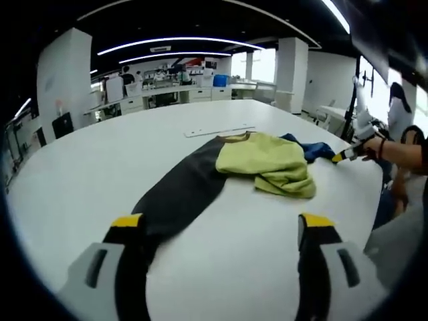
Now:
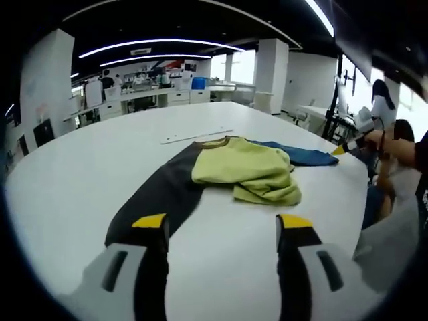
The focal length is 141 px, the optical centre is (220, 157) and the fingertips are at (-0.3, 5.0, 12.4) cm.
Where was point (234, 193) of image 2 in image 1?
[255, 183]
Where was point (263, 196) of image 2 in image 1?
[282, 188]
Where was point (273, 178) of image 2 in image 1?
[291, 171]
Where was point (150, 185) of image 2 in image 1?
[175, 174]
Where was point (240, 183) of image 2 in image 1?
[261, 174]
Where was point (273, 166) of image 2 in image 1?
[293, 160]
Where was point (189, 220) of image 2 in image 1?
[211, 207]
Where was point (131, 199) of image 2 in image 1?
[155, 187]
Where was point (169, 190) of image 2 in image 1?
[194, 178]
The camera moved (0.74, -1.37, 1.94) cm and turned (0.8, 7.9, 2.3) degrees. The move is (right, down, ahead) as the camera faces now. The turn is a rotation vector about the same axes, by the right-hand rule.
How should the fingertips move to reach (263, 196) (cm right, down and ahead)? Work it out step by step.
Same point in image 1: (282, 188)
Lens distortion: small
With the camera's turn undone = (282, 188) rotated by (-0.8, -7.9, -2.3) degrees = (261, 186)
Parallax in y = 186 - 196 = -10 px
Pixels from centre = 186 - 157 = 29 px
Depth = (focal length × move down - pixels from centre × move ahead) / parallax = (141 × (-1.37) - 29 × 1.94) / (-10) = (-193.17 - 56.26) / (-10) = -249.43 / (-10) = 24.9 cm
Right of the camera ≈ 8.2 cm
Down from the camera ≈ 7.4 cm
Offset = (right, down, depth) - fingertips = (8.2, 7.4, 24.9) - (-0.3, 5.0, 12.4) = (8.5, 2.4, 12.5) cm
Would closing now pinch that exact spot? no
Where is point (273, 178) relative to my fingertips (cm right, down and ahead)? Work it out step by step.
Same point in image 1: (291, 171)
Lens distortion: small
With the camera's turn undone = (291, 171) rotated by (-0.8, -7.9, -2.3) degrees = (269, 170)
Parallax in y = 170 - 178 = -8 px, too small to triangulate
Depth ≈ 26.3 cm
Right of the camera ≈ 10.4 cm
Down from the camera ≈ 4.1 cm
Offset = (right, down, depth) - fingertips = (10.4, 4.1, 26.3) - (-0.3, 5.0, 12.4) = (10.7, -0.9, 13.9) cm
Would closing now pinch that exact spot? no
